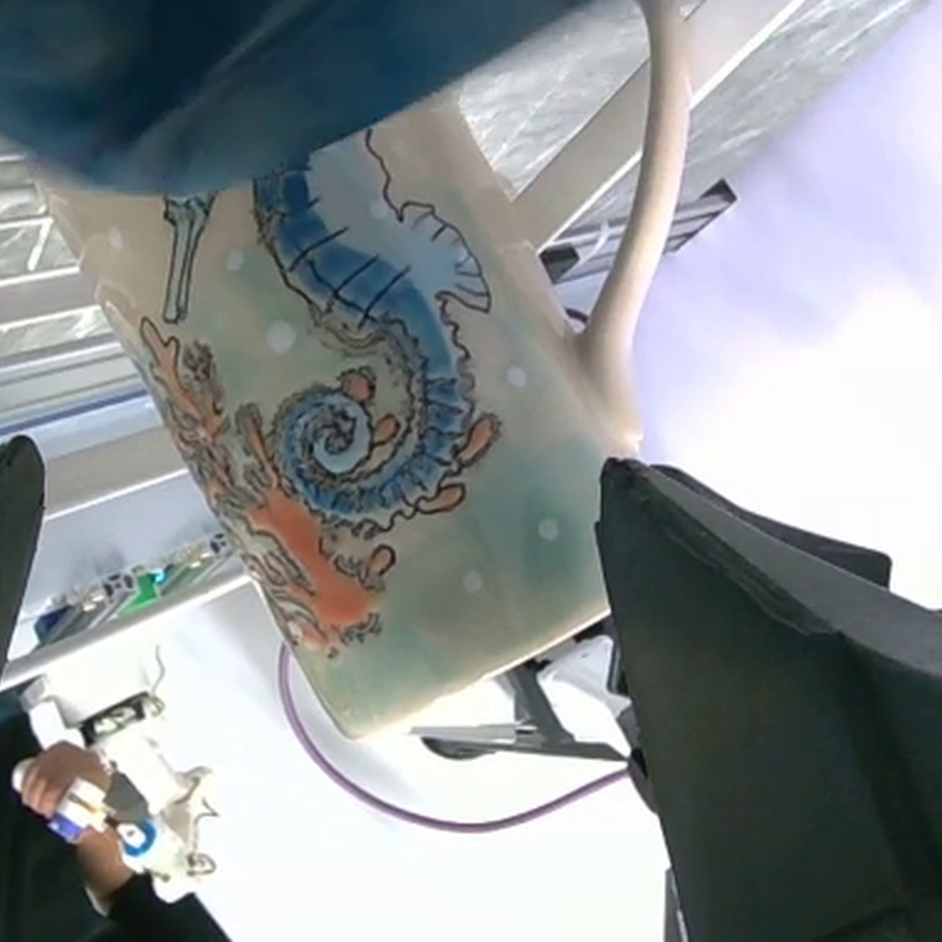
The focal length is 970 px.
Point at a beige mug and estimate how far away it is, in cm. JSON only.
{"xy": [389, 409], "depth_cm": 16.4}
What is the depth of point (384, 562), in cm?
16.4
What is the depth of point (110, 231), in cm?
18.2
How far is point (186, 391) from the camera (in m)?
0.177
